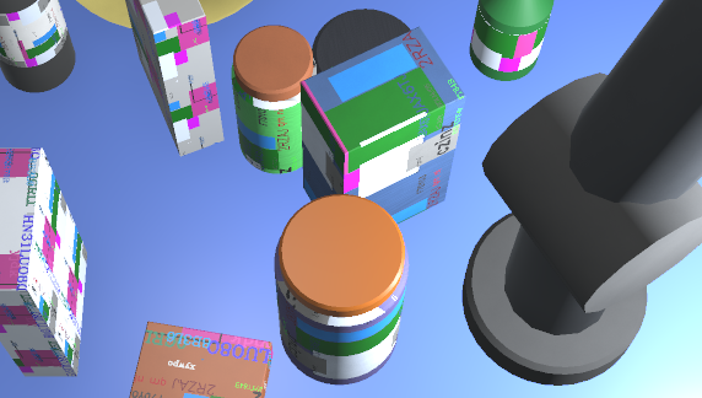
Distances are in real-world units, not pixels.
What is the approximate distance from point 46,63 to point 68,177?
0.294ft

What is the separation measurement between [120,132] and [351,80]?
247 mm

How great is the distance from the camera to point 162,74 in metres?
0.884

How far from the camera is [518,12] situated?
95.5 cm

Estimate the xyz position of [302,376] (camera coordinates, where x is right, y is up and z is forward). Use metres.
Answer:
(-0.035, -0.127, 0.929)

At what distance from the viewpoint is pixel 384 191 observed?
2.980ft

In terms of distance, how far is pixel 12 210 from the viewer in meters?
0.787

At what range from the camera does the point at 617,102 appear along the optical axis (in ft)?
2.294

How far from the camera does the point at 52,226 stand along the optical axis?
2.744 feet

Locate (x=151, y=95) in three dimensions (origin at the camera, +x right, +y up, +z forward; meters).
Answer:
(-0.159, 0.082, 1.022)

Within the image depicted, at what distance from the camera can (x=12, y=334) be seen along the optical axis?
840 mm

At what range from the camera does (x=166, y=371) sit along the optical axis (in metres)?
0.898

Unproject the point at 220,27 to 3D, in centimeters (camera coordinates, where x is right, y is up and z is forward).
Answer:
(-10.7, 14.0, 105.0)

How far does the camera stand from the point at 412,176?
2.992 ft
